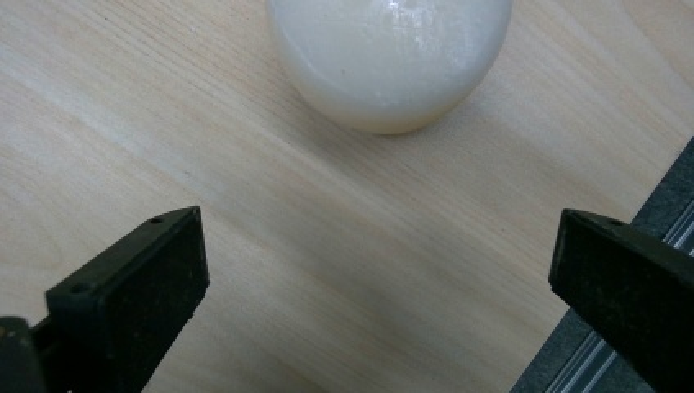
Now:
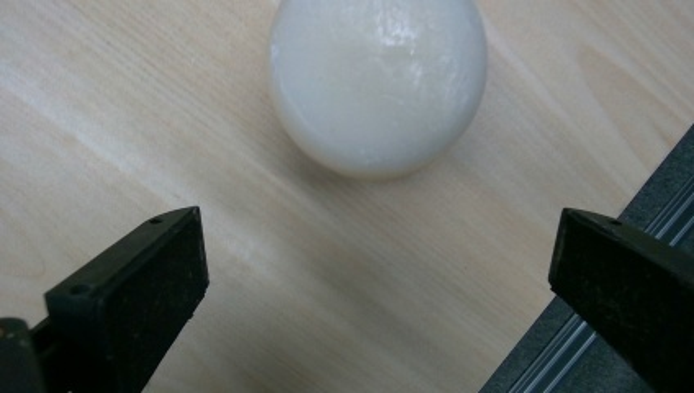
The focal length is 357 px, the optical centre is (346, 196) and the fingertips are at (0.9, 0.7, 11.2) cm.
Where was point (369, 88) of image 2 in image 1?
[380, 22]
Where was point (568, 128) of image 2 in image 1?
[609, 66]
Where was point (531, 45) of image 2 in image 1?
out of view
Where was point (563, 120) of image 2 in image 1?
[602, 56]
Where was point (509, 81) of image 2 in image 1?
[536, 18]
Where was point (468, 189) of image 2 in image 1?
[499, 142]
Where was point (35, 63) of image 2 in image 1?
[35, 46]
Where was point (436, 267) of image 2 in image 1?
[469, 231]
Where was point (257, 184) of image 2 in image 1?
[270, 153]
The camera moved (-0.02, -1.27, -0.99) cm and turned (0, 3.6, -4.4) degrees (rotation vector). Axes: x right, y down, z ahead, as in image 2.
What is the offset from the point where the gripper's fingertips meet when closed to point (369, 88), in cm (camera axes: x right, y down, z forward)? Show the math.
In image 1: (380, 22)
Lens distortion: small
Without the rotation = (380, 22) rotated by (0, -3.6, 4.4) degrees = (371, 25)
Parallax in y = 25 - 88 = -63 px
Pixels from centre = 25 - 196 = -171 px
Depth = (focal length * move down - pixels from centre * move ahead) / parallax = (357 * (-1.27) - (-171) * (-0.99)) / (-63) = (-453.39 - 169.29) / (-63) = -622.68 / (-63) = 9.9 cm
Right of the camera = (x - centre x) * depth / focal length = (369 - 346) * 9.9 / 357 = 0.6 cm
Down from the camera = (y - centre y) * depth / focal length = (88 - 196) * 9.9 / 357 = -3.0 cm
Offset = (right, down, depth) - fingertips = (0.6, -3.0, 9.9) - (0.9, 0.7, 11.2) = (-0.3, -3.7, -1.3) cm
Between the fingers? no
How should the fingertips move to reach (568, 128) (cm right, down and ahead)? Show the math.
In image 1: (609, 66)
Lens distortion: small
Without the rotation = (609, 66) rotated by (0, -3.6, 4.4) degrees = (585, 90)
Parallax in y = 90 - 128 = -38 px
Pixels from centre = 90 - 196 = -106 px
Depth = (focal length * move down - pixels from centre * move ahead) / parallax = (357 * (-1.27) - (-106) * (-0.99)) / (-38) = (-453.39 - 104.94) / (-38) = -558.33 / (-38) = 14.7 cm
Right of the camera = (x - centre x) * depth / focal length = (568 - 346) * 14.7 / 357 = 9.1 cm
Down from the camera = (y - centre y) * depth / focal length = (128 - 196) * 14.7 / 357 = -2.8 cm
Offset = (right, down, depth) - fingertips = (9.1, -2.8, 14.7) - (0.9, 0.7, 11.2) = (8.2, -3.5, 3.5) cm
Between the fingers? no
